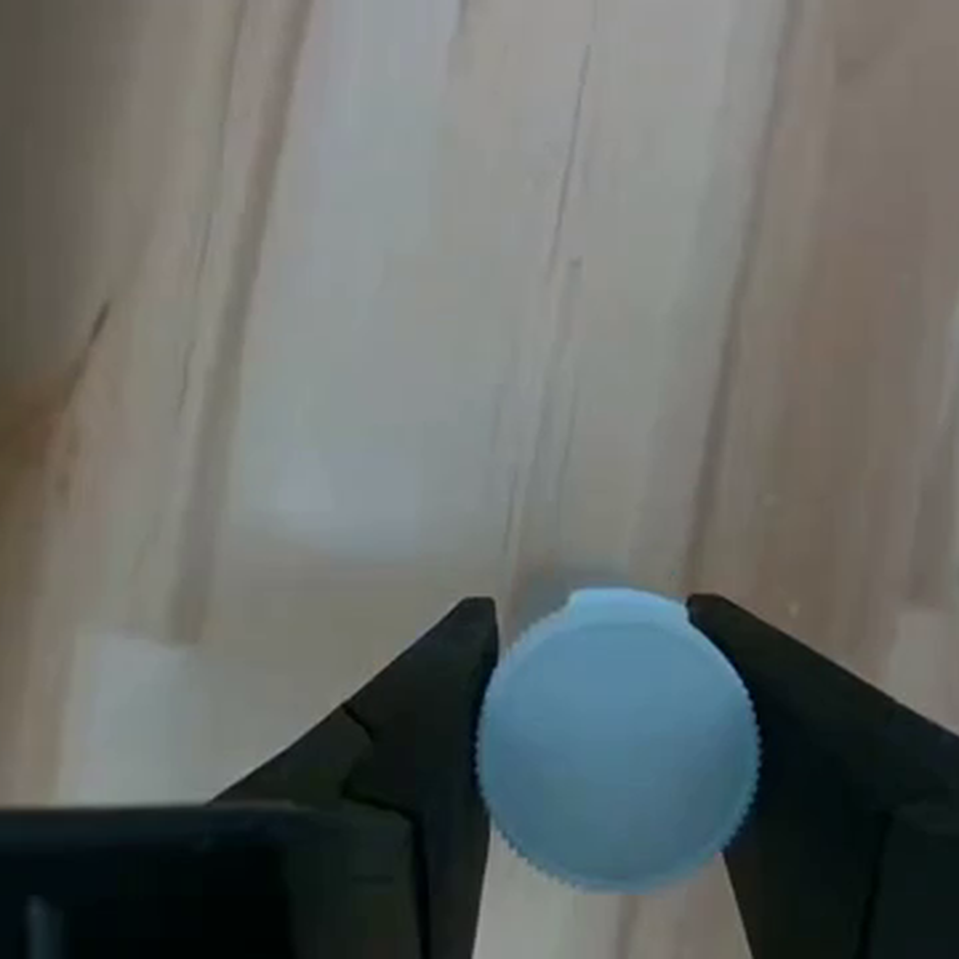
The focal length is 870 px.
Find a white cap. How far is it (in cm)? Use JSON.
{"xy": [616, 723], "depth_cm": 7.6}
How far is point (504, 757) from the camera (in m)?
0.08
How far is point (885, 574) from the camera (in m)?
0.14
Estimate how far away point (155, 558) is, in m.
0.14
